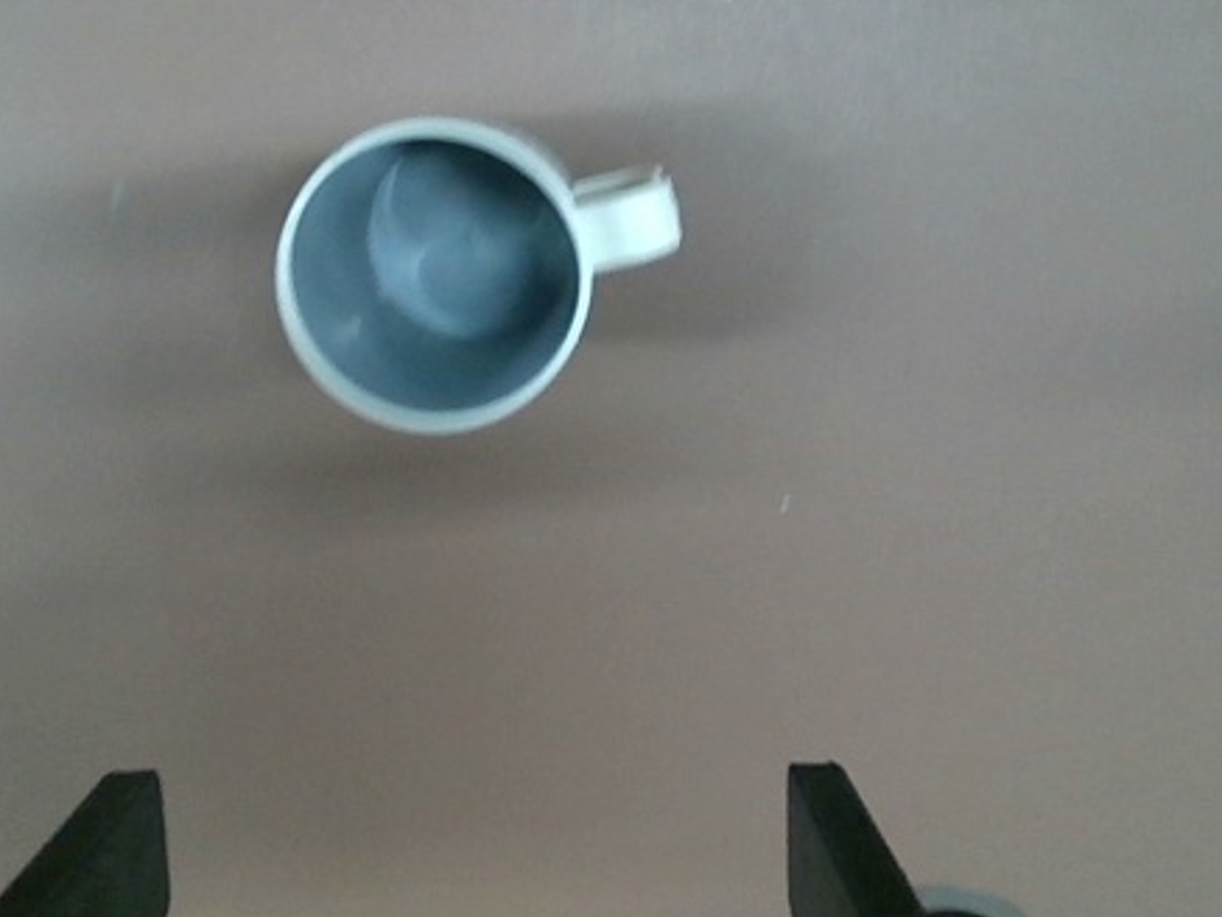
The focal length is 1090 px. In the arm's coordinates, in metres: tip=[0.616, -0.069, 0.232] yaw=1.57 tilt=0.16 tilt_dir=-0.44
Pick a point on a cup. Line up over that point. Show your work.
Cup: pixel (443, 247)
Spot straight below the gripper: (560, 383)
Offset right in the image ≈ -0.040 m
Offset up in the image ≈ 0.052 m
Image right, in the arm's axes = (cos(yaw), sin(yaw)) = (cos(1.57), sin(1.57)) = (0.001, 1.000)
Image up, in the arm's axes = (-sin(yaw), cos(yaw)) = (-1.000, 0.001)
Move = offset right * image right + offset up * image up = -0.040 * (0.001, 1.000) + 0.052 * (-1.000, 0.001) = (-0.052, -0.040) m
Goal = tip + move = (0.616, -0.069) + (-0.052, -0.040) = (0.564, -0.109) m
Length of the move = sqrt((-0.052)^2 + (-0.040)^2) = 0.066 m
Already lined up (within 0.02 m)? 0.066 >= 0.02, so no
